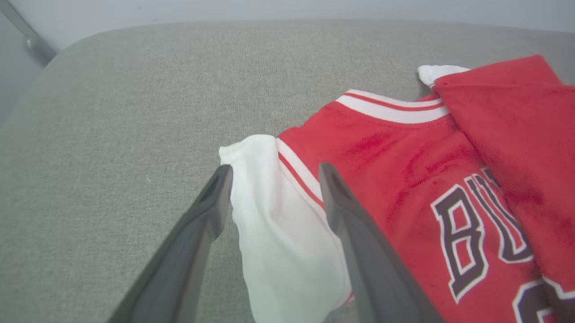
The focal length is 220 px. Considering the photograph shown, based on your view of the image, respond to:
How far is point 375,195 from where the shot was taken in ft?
0.505

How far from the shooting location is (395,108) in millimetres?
184

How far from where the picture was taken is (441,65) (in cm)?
26.4

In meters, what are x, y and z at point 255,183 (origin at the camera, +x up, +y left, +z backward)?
(-0.021, 0.022, -0.158)

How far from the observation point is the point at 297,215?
0.148 m

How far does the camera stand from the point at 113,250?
15.5 cm

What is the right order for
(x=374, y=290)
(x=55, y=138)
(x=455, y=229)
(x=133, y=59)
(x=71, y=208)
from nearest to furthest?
(x=374, y=290)
(x=455, y=229)
(x=71, y=208)
(x=55, y=138)
(x=133, y=59)

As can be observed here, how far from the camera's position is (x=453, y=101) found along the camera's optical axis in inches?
6.91

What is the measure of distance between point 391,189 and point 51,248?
25.6 cm

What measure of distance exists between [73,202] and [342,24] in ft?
1.225

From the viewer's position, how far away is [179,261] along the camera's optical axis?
60 millimetres

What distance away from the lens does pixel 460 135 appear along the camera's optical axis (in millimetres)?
167

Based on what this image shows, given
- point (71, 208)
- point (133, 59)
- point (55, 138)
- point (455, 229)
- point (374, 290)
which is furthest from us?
point (133, 59)

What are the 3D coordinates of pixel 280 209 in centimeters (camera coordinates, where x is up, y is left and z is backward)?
(-3.8, 0.4, -15.1)

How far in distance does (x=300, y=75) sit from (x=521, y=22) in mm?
706

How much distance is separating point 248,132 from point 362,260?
0.160m

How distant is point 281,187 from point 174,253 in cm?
10.5

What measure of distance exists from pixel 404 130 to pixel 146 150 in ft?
0.724

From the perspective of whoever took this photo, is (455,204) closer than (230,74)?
Yes

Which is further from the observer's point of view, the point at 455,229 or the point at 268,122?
the point at 268,122

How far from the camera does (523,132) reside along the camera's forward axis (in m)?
0.146

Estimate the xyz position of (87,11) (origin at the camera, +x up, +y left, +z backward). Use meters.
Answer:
(0.319, 0.441, -0.460)

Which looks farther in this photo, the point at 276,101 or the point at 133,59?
the point at 133,59
